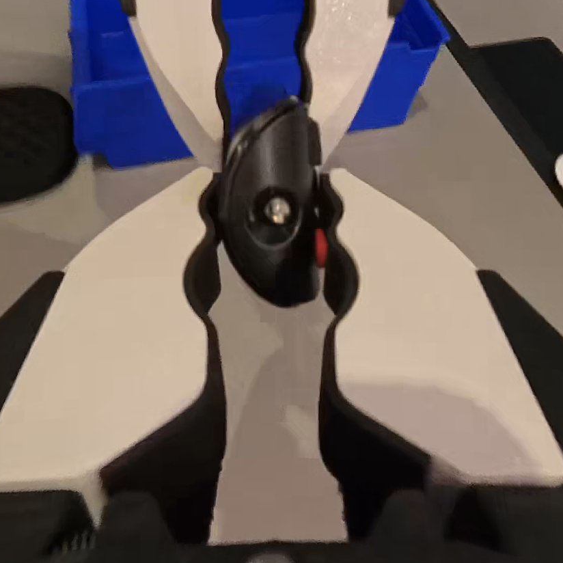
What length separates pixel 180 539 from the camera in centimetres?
32.8

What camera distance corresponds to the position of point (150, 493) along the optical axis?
7.4 cm

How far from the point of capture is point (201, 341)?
0.08 metres

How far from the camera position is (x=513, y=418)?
2.89 inches
